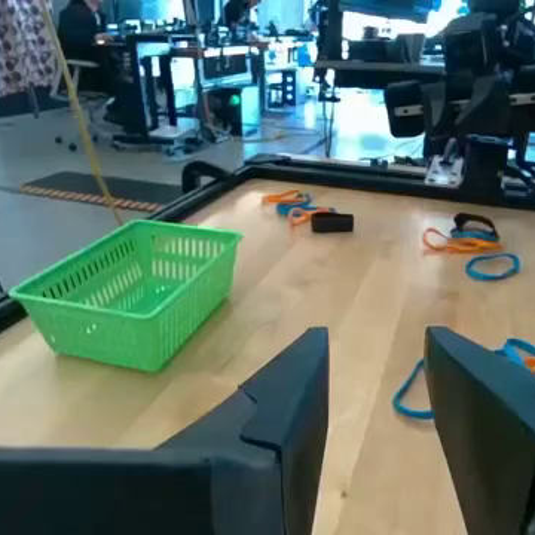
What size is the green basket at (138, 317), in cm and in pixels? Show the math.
Physical span: about 15.9 cm
Edges: (53, 347), (237, 244)
Span in the image = sqrt((237 - 53)^2 + (347 - 244)^2) = 211 px
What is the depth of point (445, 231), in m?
0.603
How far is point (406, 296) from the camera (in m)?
0.458
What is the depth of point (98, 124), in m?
4.382
